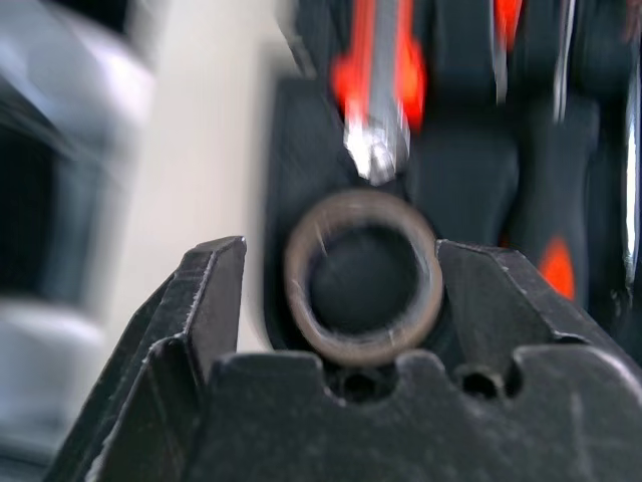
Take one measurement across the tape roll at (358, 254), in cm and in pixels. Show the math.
Actual size ~ 5.4 cm
Endpoints: (349, 192), (376, 364)
Size in pixels = sqrt((376 - 349)**2 + (364 - 192)**2) = 174 px
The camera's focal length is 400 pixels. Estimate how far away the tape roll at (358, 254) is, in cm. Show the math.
Depth = focal length * actual size / size in pixels = 400 * 5.4 / 174 = 12.4 cm
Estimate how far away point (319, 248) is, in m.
0.129
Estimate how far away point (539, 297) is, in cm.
6.5
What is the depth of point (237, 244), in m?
0.095
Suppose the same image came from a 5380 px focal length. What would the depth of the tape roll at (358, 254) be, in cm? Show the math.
Depth = focal length * actual size / size in pixels = 5380 * 5.4 / 174 = 167.0 cm
